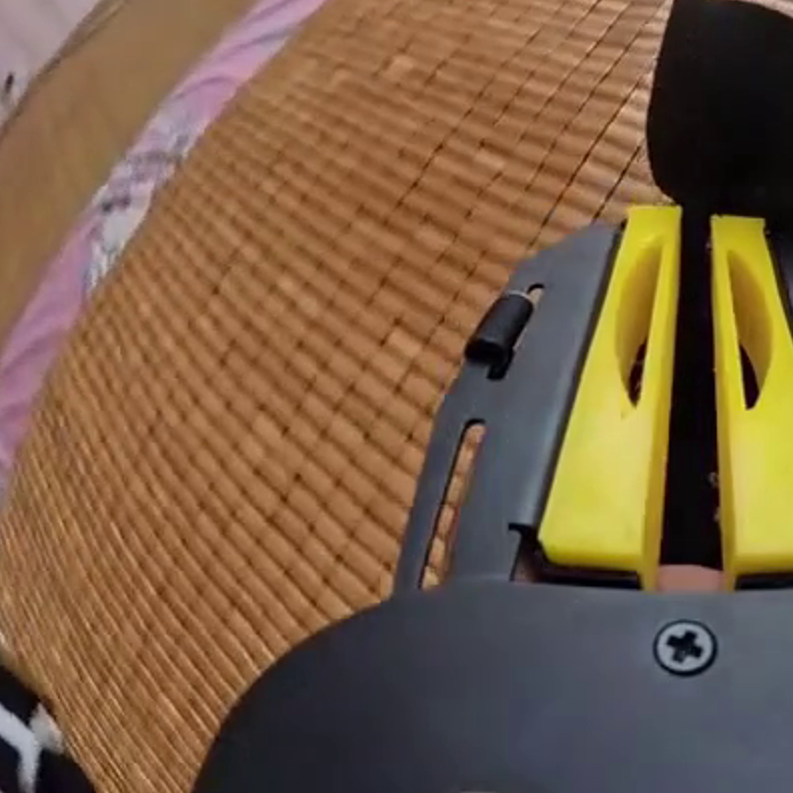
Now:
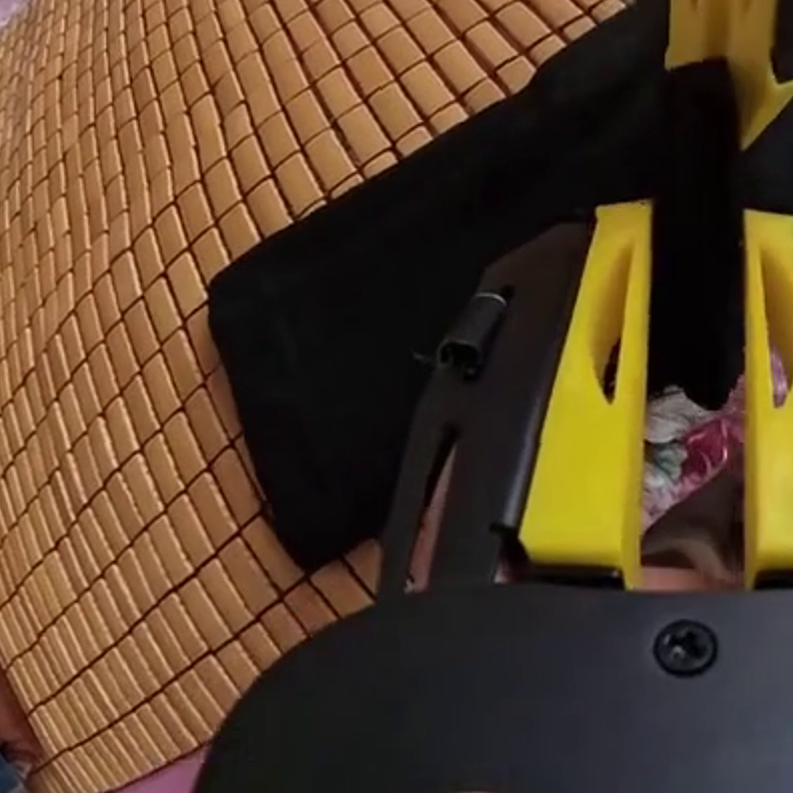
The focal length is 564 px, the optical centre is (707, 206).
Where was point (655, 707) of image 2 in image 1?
on the gripper
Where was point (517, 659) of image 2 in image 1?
on the gripper
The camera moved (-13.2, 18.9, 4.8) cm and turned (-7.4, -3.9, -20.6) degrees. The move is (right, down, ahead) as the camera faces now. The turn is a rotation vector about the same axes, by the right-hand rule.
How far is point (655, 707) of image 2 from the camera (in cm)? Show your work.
Match in image 1: it moves with the camera, so can't triangulate
Depth ≈ 4.0 cm
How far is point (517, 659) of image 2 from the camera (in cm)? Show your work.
Match in image 1: it moves with the camera, so can't triangulate
Depth ≈ 4.3 cm
